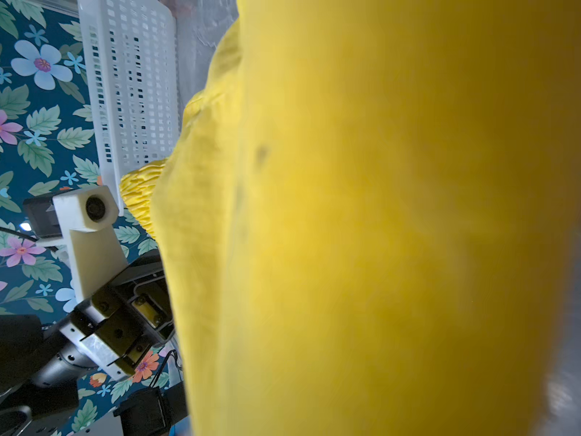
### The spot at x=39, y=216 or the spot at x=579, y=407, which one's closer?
spot at x=579, y=407

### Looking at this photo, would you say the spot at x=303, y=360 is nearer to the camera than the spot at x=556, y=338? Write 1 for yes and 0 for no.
1

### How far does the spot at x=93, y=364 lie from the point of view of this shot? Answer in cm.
23.4

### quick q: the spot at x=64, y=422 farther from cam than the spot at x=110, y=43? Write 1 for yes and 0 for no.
0

